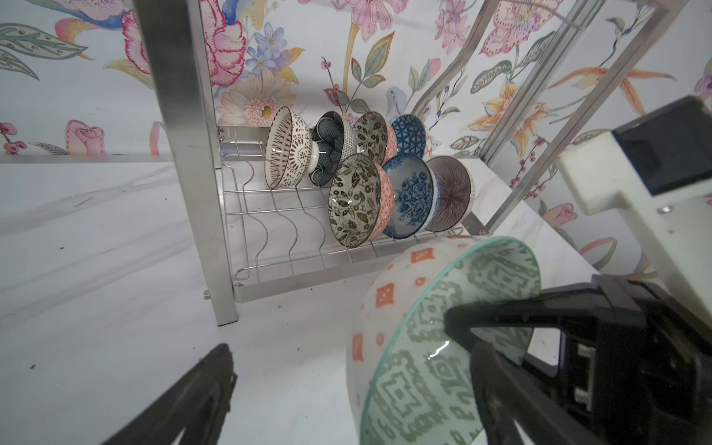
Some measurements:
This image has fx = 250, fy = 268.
Q1. Estimate how far from the lens the bowl at (x=435, y=346) is. Give it in mm.
A1. approximately 161 mm

Q2. Tell me the distance between the camera and point (x=366, y=85). Give it in mm.
A2. approximately 521 mm

Q3. From this vantage point, how far off is point (x=139, y=306)? Give it in mm.
A3. approximately 269 mm

Q4. How do point (x=636, y=338) and point (x=540, y=56) compare, which is closer to the camera?
A4. point (x=636, y=338)

Q5. What distance separates point (x=88, y=362) from the camera? Give it in mm.
A5. approximately 229 mm

Q6. Please estimate how far the bowl at (x=435, y=346) lies from point (x=139, y=306). Give it in mm.
A6. approximately 304 mm

